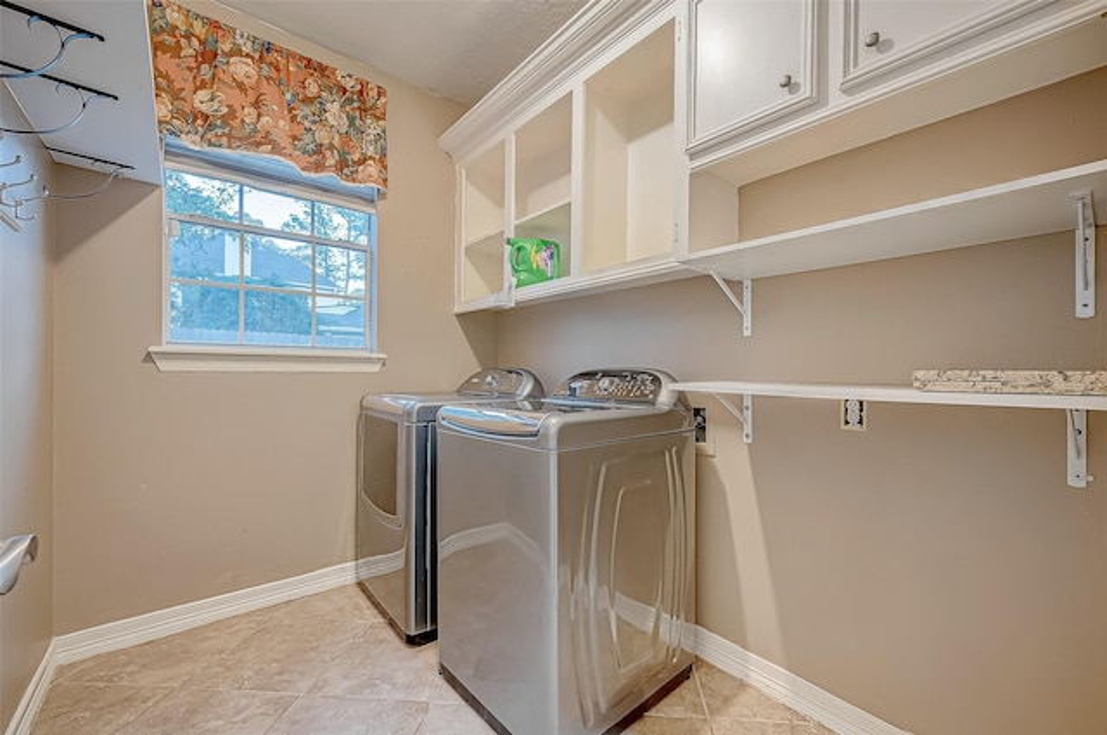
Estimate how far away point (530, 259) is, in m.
2.221
